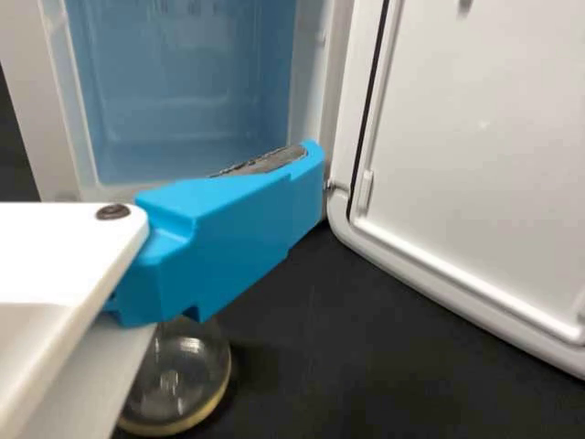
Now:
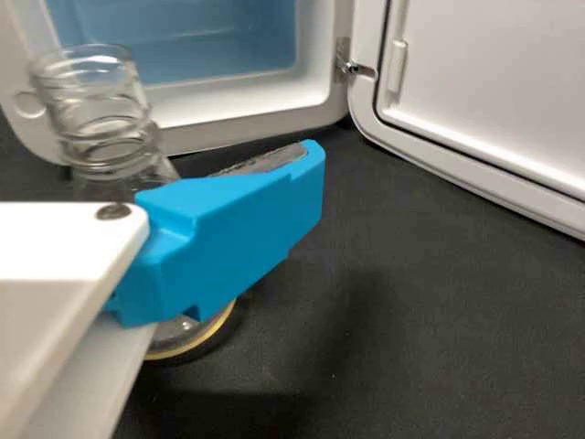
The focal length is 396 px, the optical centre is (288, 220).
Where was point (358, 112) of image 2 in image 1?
[334, 219]
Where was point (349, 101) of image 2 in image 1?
[328, 209]
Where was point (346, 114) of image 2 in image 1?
[325, 219]
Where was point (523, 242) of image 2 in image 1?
[464, 342]
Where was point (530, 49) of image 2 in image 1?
[464, 193]
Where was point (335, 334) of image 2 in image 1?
[309, 417]
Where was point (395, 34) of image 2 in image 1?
[365, 164]
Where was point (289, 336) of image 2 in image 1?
[270, 417]
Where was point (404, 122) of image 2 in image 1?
[371, 231]
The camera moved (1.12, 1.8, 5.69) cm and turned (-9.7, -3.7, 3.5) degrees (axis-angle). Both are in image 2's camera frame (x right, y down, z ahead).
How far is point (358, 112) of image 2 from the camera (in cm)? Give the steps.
Match in image 1: (334, 219)
Lens distortion: small
With the camera's turn undone = (334, 219) rotated by (9.7, 3.7, -3.5) degrees = (359, 147)
Shift in y = 147 − 112 = 35 px
Pixels from centre = 147 − 220 = -73 px
Depth = (focal length × move down − pixels from centre × move ahead) / shift = (396 × 1.8 − (-73) × 5.69) / 35 = (712.8 − (-415.37)) / 35 = 1128.17 / 35 = 32.2 cm
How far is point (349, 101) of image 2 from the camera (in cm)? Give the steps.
Match in image 1: (328, 209)
Lens distortion: small
With the camera's turn undone = (328, 209) rotated by (9.7, 3.7, -3.5) degrees = (352, 137)
Shift in y = 137 − 101 = 36 px
Pixels from centre = 137 − 220 = -83 px
Depth = (focal length × move down − pixels from centre × move ahead) / shift = (396 × 1.8 − (-83) × 5.69) / 36 = (712.8 − (-472.27)) / 36 = 1185.07 / 36 = 32.9 cm
